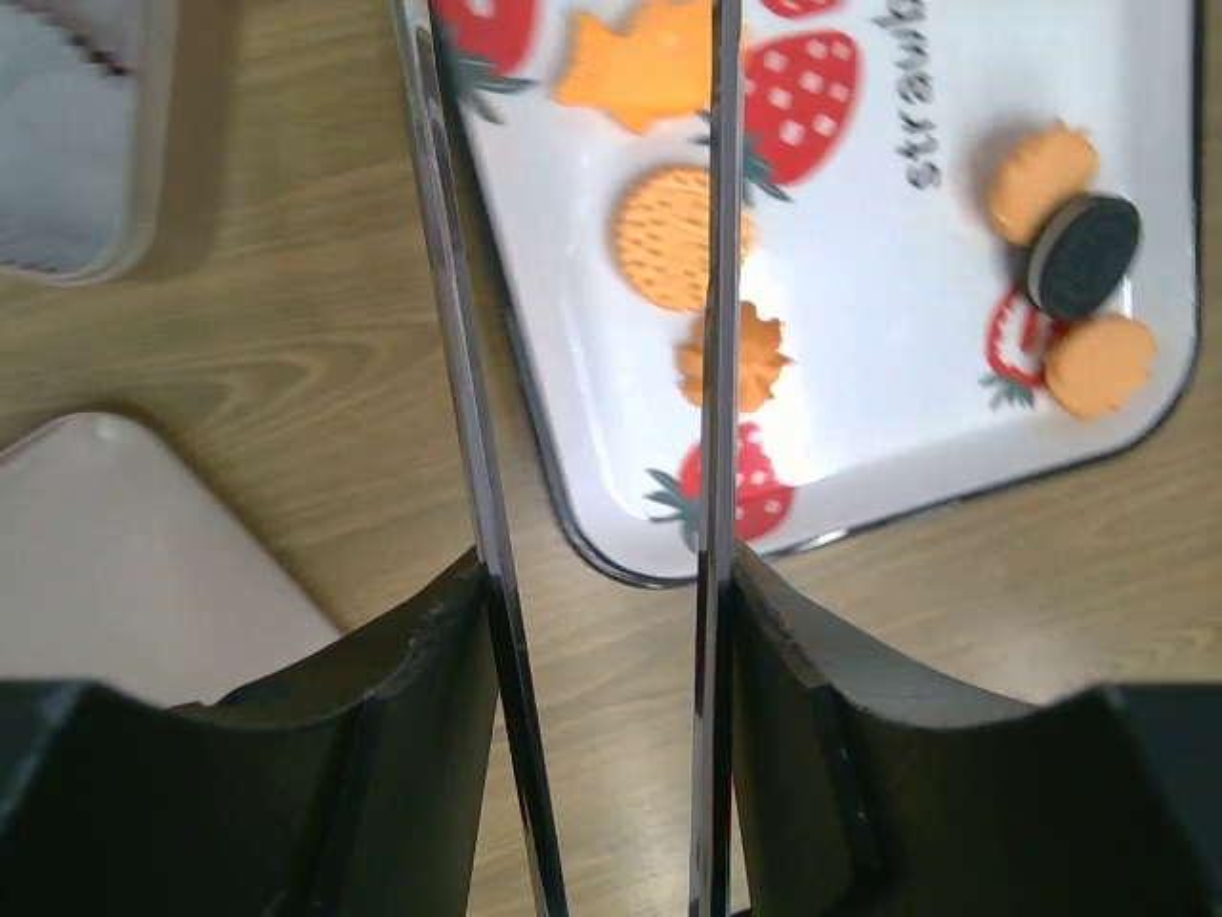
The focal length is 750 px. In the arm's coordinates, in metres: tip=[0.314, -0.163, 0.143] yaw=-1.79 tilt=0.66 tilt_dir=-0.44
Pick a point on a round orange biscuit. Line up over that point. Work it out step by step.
Round orange biscuit: at (659, 230)
Spot straight below the gripper: (556, 437)
Error right in the picture: about 0.037 m
Error up in the picture: about 0.071 m
Picture right, in the arm's axes = (cos(yaw), sin(yaw)) = (cos(-1.79), sin(-1.79)) = (-0.217, -0.976)
Picture up, in the arm's axes = (-sin(yaw), cos(yaw)) = (0.976, -0.217)
Move = error right * picture right + error up * picture up = 0.037 * (-0.217, -0.976) + 0.071 * (0.976, -0.217) = (0.061, -0.052) m
Goal = tip + move = (0.314, -0.163) + (0.061, -0.052) = (0.375, -0.215) m
Distance to move = sqrt(0.061^2 + (-0.052)^2) = 0.080 m
Already lined up (within 0.02 m)? 0.080 >= 0.02, so no
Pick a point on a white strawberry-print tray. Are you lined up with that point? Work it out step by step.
White strawberry-print tray: at (888, 106)
Spot straight below the gripper: (556, 437)
Error right in the picture: about 0.122 m
Error up in the picture: about 0.114 m
Picture right, in the arm's axes = (cos(yaw), sin(yaw)) = (cos(-1.79), sin(-1.79)) = (-0.217, -0.976)
Picture up, in the arm's axes = (-sin(yaw), cos(yaw)) = (0.976, -0.217)
Move = error right * picture right + error up * picture up = 0.122 * (-0.217, -0.976) + 0.114 * (0.976, -0.217) = (0.085, -0.144) m
Goal = tip + move = (0.314, -0.163) + (0.085, -0.144) = (0.399, -0.307) m
Distance to move = sqrt(0.085^2 + (-0.144)^2) = 0.167 m
Lined up (within 0.02 m)? 0.167 >= 0.02, so no
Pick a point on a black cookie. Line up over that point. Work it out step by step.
Black cookie: at (1083, 253)
Spot straight below the gripper: (556, 437)
Error right in the picture: about 0.193 m
Error up in the picture: about 0.063 m
Picture right, in the arm's axes = (cos(yaw), sin(yaw)) = (cos(-1.79), sin(-1.79)) = (-0.217, -0.976)
Picture up, in the arm's axes = (-sin(yaw), cos(yaw)) = (0.976, -0.217)
Move = error right * picture right + error up * picture up = 0.193 * (-0.217, -0.976) + 0.063 * (0.976, -0.217) = (0.020, -0.202) m
Goal = tip + move = (0.314, -0.163) + (0.020, -0.202) = (0.334, -0.365) m
Distance to move = sqrt(0.020^2 + (-0.202)^2) = 0.203 m
Already lined up (within 0.02 m)? 0.203 >= 0.02, so no
